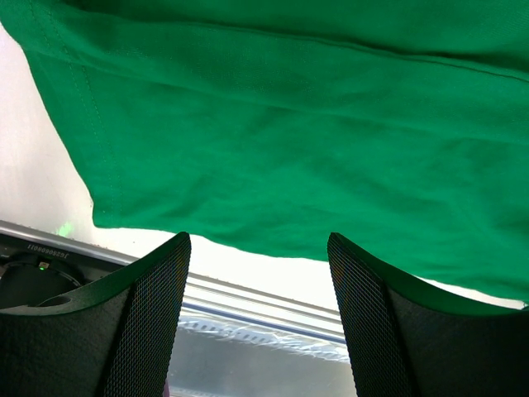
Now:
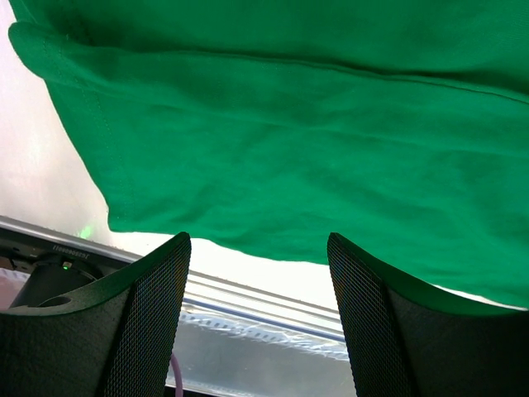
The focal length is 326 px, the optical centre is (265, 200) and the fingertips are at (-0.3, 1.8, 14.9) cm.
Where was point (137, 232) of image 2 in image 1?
[124, 229]
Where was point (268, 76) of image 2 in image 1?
[280, 53]
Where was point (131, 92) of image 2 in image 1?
[128, 67]
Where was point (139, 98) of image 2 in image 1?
[136, 75]
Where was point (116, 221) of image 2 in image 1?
[102, 216]
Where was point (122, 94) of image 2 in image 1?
[118, 70]
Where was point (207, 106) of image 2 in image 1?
[211, 86]
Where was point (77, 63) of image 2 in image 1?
[69, 28]
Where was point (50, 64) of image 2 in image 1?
[36, 29]
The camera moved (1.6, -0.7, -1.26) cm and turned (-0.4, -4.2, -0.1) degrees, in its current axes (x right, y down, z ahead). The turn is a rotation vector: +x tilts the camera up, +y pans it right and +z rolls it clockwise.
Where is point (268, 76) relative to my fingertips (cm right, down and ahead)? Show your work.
Match in image 1: (280, 53)
Lens distortion: small
Without the rotation = (280, 53) rotated by (0.4, 4.2, 0.1) degrees = (304, 49)
Shift in x = 304 - 268 = 36 px
Pixels from centre = 304 - 265 = 39 px
Depth = (focal length * move right - pixels from centre * move ahead) / shift = (326 * 1.6 - 39 * (-1.26)) / 36 = (521.6 - (-49.14)) / 36 = 570.74 / 36 = 15.9 cm
Right of the camera = (x - centre x) * depth / focal length = (268 - 265) * 15.9 / 326 = 0.1 cm
Down from the camera = (y - centre y) * depth / focal length = (76 - 200) * 15.9 / 326 = -6.0 cm
From the fingertips = (right, down, depth) - fingertips = (0.1, -6.0, 15.9) - (-0.3, 1.8, 14.9) = (0.4, -7.8, 1.0) cm
Would the fingertips close on that exact spot? no
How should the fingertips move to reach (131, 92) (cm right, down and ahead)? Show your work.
Match in image 1: (128, 67)
Lens distortion: small
Without the rotation = (128, 67) rotated by (0.4, 4.2, 0.1) degrees = (155, 68)
Shift in x = 155 - 131 = 24 px
Pixels from centre = 155 - 265 = -110 px
Depth = (focal length * move right - pixels from centre * move ahead) / shift = (326 * 1.6 - (-110) * (-1.26)) / 24 = (521.6 - 138.6) / 24 = 383 / 24 = 16.0 cm
Right of the camera = (x - centre x) * depth / focal length = (131 - 265) * 16.0 / 326 = -6.6 cm
Down from the camera = (y - centre y) * depth / focal length = (92 - 200) * 16.0 / 326 = -5.3 cm
From the fingertips = (right, down, depth) - fingertips = (-6.6, -5.3, 16.0) - (-0.3, 1.8, 14.9) = (-6.3, -7.1, 1.1) cm
Would the fingertips close on that exact spot? no
